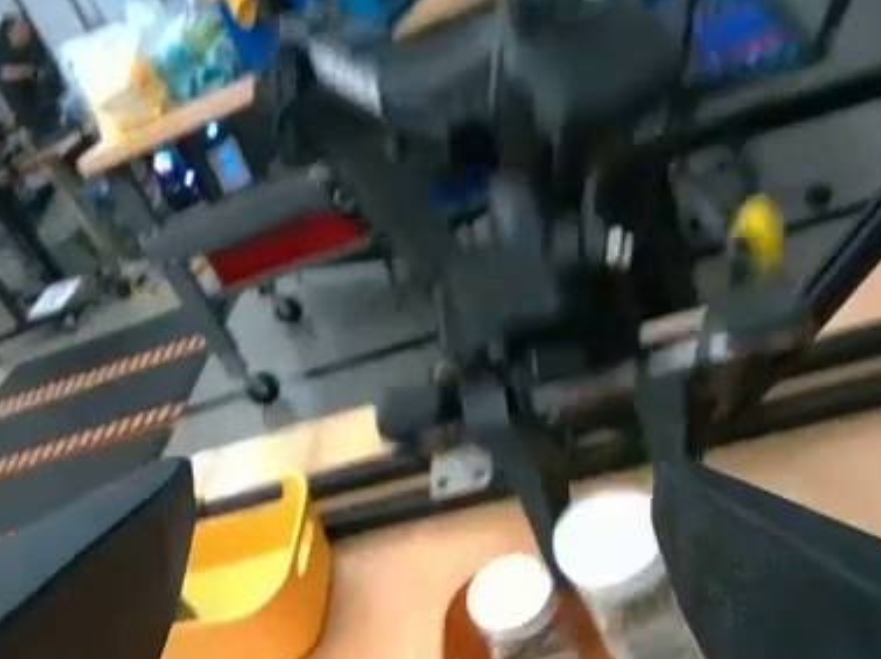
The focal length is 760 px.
What's the lateral misalignment of the white-lidded jar at (x=604, y=543) relative to the jaws in cm? Answer in JSON. Use signs: + is right. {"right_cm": 8.2}
After going 22 centimetres forward, am I still short of the white-lidded jar at (x=604, y=543)? Answer in JSON. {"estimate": false}
wrist cam says up or down from the tool axis for the white-lidded jar at (x=604, y=543)? Answer in JSON. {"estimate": "down"}
